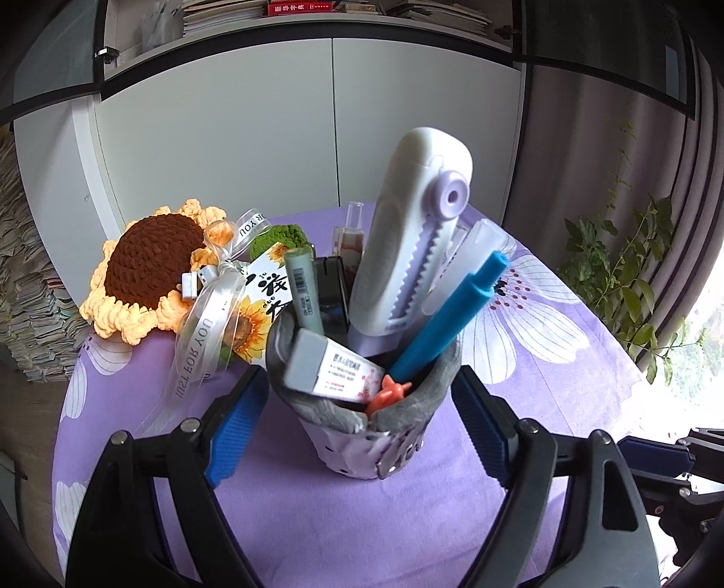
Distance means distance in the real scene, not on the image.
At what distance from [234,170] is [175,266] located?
360 millimetres

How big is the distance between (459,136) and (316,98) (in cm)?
35.9

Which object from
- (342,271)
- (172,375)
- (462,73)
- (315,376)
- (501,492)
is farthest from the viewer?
(462,73)

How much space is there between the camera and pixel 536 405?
165 mm

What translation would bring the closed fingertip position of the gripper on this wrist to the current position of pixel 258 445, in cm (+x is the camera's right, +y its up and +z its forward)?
(-6.7, -6.2, 1.9)

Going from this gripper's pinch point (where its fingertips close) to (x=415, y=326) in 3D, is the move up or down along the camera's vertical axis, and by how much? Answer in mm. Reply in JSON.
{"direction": "up", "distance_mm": 24}

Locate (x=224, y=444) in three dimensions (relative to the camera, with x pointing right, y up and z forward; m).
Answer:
(-0.040, -0.043, 0.065)

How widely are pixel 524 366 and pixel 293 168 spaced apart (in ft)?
1.759

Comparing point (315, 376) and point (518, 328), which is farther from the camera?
point (518, 328)

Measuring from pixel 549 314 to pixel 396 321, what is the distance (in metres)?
0.227

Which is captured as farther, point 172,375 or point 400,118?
point 400,118

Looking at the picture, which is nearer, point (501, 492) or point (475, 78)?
point (501, 492)

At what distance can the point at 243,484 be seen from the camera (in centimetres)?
12.9

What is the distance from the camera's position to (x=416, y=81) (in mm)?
461

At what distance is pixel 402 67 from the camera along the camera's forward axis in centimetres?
43.3

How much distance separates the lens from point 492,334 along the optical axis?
0.721 ft

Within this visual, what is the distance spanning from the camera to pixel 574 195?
0.545 m

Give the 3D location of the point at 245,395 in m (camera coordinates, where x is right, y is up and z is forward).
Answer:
(-0.040, -0.034, 0.084)

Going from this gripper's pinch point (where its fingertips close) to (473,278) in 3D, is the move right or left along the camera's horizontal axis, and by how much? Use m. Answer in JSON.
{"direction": "right", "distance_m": 0.030}

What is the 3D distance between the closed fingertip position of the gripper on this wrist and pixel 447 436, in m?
0.082

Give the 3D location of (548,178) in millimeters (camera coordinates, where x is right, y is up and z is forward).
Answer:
(531, 335, 618)

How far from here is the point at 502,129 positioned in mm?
587

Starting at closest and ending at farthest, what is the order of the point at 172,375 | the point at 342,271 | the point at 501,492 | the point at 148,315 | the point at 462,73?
the point at 342,271, the point at 501,492, the point at 172,375, the point at 148,315, the point at 462,73

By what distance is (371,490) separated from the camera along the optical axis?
0.131m

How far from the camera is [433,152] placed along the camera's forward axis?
62mm

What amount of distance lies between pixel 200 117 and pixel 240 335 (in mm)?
473
